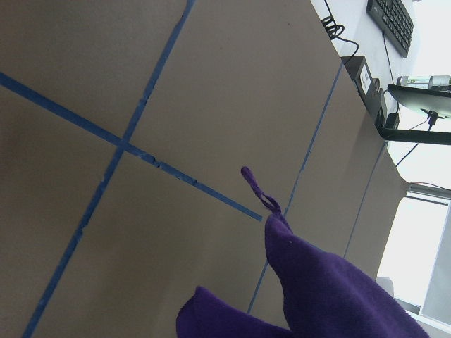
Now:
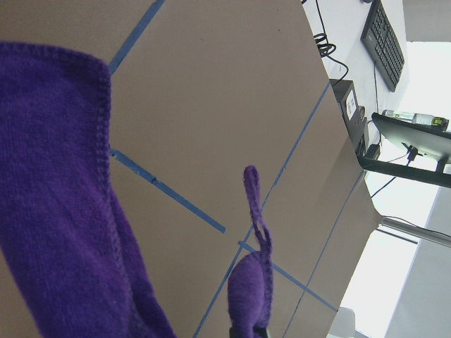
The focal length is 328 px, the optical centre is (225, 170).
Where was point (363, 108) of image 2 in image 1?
[377, 79]
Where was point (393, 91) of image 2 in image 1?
[405, 56]
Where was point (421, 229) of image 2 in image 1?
[449, 191]
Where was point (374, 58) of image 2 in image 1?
[382, 27]
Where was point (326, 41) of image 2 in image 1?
[334, 23]
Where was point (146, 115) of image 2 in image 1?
[181, 127]
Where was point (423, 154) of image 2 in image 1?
[444, 117]
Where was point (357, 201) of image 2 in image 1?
[382, 173]
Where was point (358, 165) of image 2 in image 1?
[379, 137]
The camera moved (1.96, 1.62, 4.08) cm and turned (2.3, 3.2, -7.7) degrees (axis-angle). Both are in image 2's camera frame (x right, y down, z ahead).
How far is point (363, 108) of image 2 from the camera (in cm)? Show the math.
Match in image 1: (377, 79)
Lens distortion: small
Corrected for the turn = (377, 79) rotated by (-2.3, -3.2, 7.7) degrees = (364, 114)
Parallax in y = 114 - 108 = 6 px, too small to triangulate
Depth by eye ≈ 105.0 cm
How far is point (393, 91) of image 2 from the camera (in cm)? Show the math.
Match in image 1: (405, 56)
Lens distortion: small
Corrected for the turn = (405, 56) rotated by (-2.3, -3.2, 7.7) degrees = (392, 96)
Parallax in y = 96 - 91 = 5 px, too small to triangulate
Depth by eye ≈ 135.4 cm
